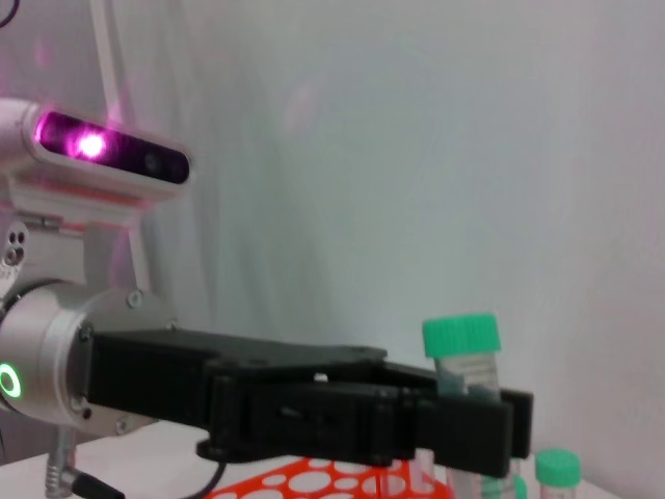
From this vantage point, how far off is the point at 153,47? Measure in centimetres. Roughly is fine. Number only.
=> 111
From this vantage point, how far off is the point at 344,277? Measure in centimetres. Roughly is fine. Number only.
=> 71
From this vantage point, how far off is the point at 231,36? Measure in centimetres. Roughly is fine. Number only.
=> 85
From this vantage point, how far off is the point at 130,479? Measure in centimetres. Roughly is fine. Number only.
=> 56
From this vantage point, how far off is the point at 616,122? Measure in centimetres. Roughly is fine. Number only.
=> 42
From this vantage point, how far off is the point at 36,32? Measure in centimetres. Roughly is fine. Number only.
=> 111
